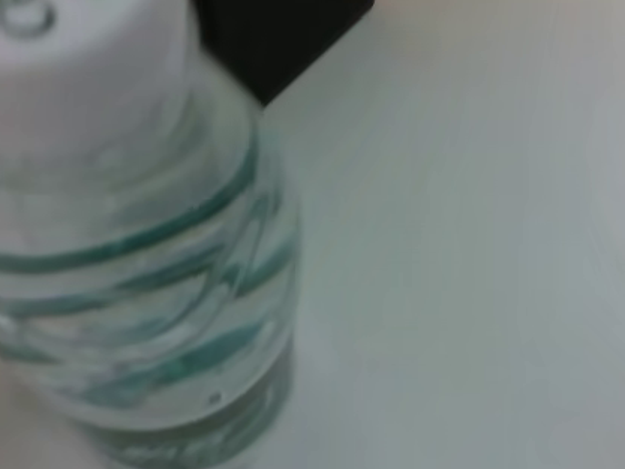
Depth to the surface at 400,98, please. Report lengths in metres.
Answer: 0.29 metres
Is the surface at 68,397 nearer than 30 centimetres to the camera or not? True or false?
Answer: true
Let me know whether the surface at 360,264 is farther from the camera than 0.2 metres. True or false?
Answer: true
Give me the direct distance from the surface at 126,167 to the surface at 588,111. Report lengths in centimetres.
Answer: 21 centimetres
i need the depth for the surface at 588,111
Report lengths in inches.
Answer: 12 inches
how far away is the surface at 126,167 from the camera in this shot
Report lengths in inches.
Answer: 4 inches
